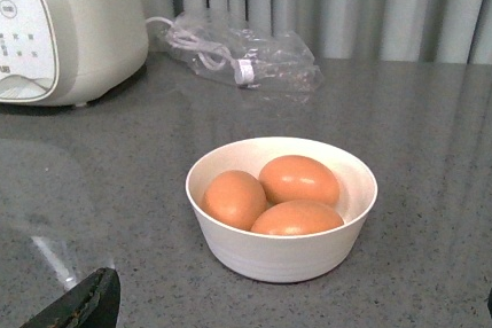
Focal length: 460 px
1. How much reach is still needed along the approach axis to get level with the round white bowl near (282, 250), in inches?
4.6
2. Is the arm lined up on the round white bowl near (282, 250), give or take 2 inches?
Nope.
